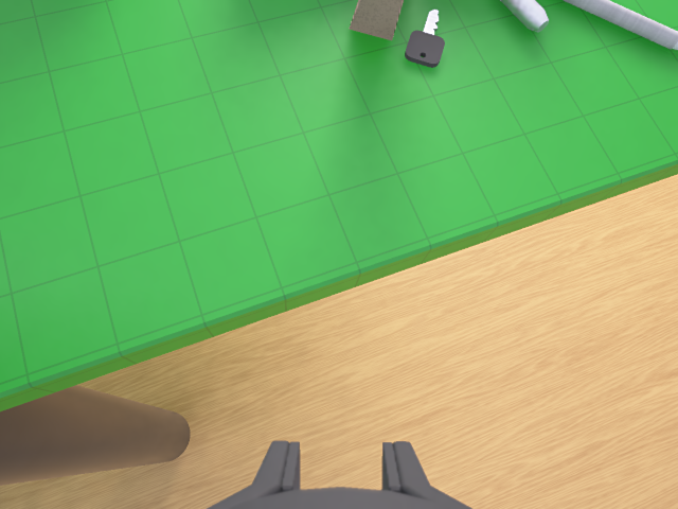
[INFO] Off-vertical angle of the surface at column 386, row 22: 0°
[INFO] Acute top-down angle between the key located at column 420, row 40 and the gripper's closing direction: 74°
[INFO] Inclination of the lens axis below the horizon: 70°
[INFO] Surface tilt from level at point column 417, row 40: 0°
